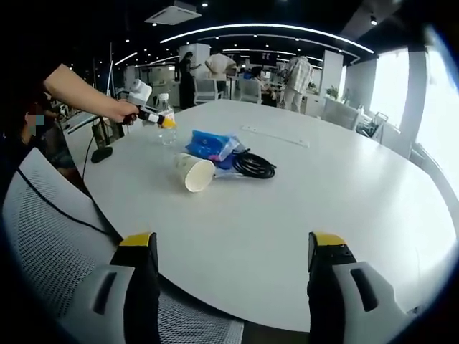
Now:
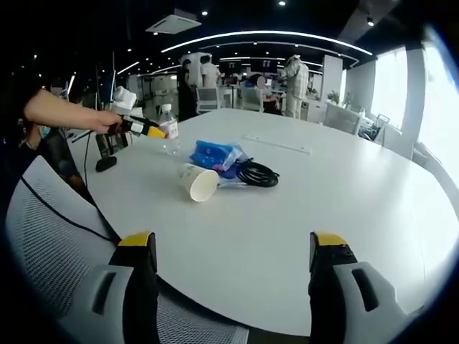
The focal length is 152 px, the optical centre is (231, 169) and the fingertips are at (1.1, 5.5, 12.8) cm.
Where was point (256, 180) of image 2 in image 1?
[252, 172]
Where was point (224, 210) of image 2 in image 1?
[220, 201]
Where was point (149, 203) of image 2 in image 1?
[144, 194]
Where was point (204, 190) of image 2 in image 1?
[200, 180]
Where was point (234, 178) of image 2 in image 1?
[231, 169]
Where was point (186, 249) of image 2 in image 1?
[181, 241]
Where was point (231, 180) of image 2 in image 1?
[227, 170]
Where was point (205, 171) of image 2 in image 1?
[201, 161]
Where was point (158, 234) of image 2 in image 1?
[158, 233]
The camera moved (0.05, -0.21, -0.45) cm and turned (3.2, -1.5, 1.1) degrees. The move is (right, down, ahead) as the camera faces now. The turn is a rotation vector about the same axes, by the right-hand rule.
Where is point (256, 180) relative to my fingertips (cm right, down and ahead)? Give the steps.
In image 1: (252, 172)
Lens distortion: small
Without the rotation = (252, 172) rotated by (-3.2, 1.5, -1.1) degrees = (256, 180)
Disparity in x = 256 − 256 = 0 px, too small to triangulate
Depth ≈ 35.6 cm
Right of the camera = (x − centre x) × depth / focal length = (256 − 231) × 35.6 / 152 = 5.9 cm
Down from the camera = (y − centre y) × depth / focal length = (180 − 169) × 35.6 / 152 = 2.6 cm
Offset = (right, down, depth) − fingertips = (5.9, 2.6, 35.6) − (1.1, 5.5, 12.8) = (4.8, -2.9, 22.8) cm
Between the fingers? no
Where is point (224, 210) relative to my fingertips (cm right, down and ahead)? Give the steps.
In image 1: (220, 201)
Lens distortion: small
Without the rotation = (220, 201) rotated by (-3.2, 1.5, -1.1) degrees = (225, 210)
Disparity in x = 225 − 224 = 1 px, too small to triangulate
Depth ≈ 30.4 cm
Right of the camera = (x − centre x) × depth / focal length = (224 − 231) × 30.4 / 152 = -1.4 cm
Down from the camera = (y − centre y) × depth / focal length = (210 − 169) × 30.4 / 152 = 8.2 cm
Offset = (right, down, depth) − fingertips = (-1.4, 8.2, 30.4) − (1.1, 5.5, 12.8) = (-2.5, 2.7, 17.6) cm
Between the fingers? no
